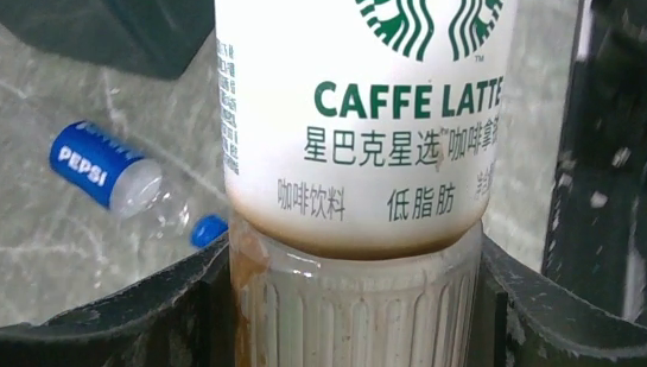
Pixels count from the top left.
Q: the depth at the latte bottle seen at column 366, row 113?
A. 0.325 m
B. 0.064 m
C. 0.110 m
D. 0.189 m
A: B
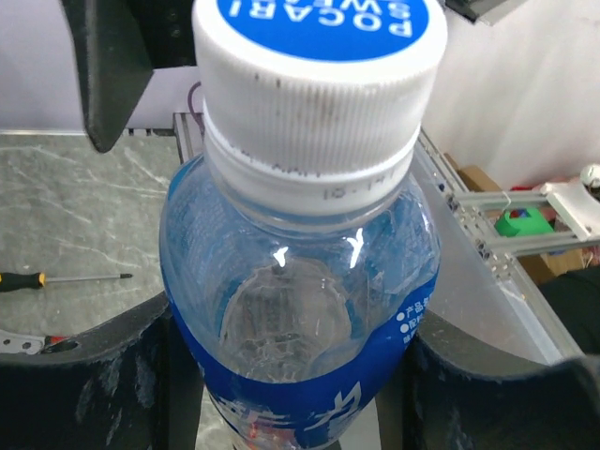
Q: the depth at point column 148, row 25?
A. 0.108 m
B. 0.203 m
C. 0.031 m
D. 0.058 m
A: B
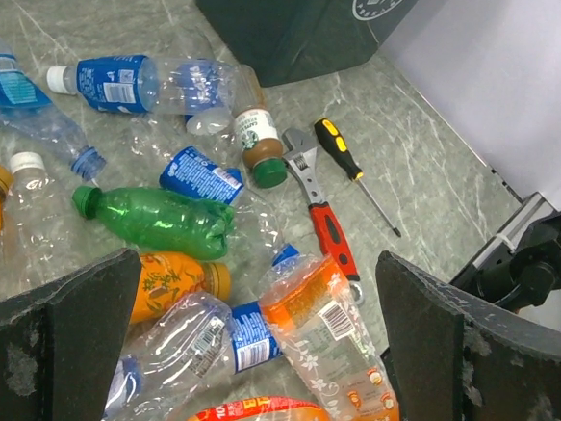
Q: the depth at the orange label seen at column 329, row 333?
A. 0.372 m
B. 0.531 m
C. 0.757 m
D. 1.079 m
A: A
